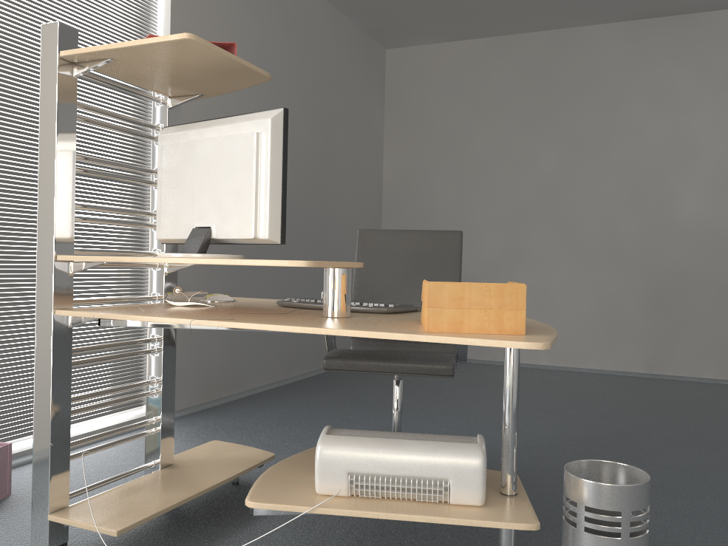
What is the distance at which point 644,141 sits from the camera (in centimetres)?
546

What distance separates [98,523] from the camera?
6.06 ft

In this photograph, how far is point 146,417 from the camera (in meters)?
2.36

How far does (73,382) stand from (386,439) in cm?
204

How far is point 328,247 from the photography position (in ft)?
17.7

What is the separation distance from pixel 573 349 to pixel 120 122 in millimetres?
4123

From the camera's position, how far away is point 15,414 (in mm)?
2851

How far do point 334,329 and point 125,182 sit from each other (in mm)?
2282

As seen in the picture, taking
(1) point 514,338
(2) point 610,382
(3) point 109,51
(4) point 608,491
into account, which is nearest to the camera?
(1) point 514,338

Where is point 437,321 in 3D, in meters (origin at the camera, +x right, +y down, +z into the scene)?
(0.17, 0.11, 1.49)

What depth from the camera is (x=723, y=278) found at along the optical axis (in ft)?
17.2

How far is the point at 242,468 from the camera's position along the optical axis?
2373 millimetres

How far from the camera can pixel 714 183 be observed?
526cm

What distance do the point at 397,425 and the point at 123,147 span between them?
6.55 feet

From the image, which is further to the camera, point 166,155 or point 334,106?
point 334,106

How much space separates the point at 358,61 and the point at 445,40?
0.90m

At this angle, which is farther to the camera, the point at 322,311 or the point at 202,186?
the point at 322,311

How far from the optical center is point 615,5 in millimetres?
5197

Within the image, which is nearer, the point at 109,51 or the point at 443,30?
the point at 109,51

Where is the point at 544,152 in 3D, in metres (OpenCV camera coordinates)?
(1.60, -1.07, 5.79)

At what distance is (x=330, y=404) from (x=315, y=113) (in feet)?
7.59

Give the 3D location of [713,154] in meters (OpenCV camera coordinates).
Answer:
(2.81, -0.96, 5.26)

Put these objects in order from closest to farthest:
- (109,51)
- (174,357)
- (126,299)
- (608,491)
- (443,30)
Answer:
1. (608,491)
2. (109,51)
3. (126,299)
4. (174,357)
5. (443,30)
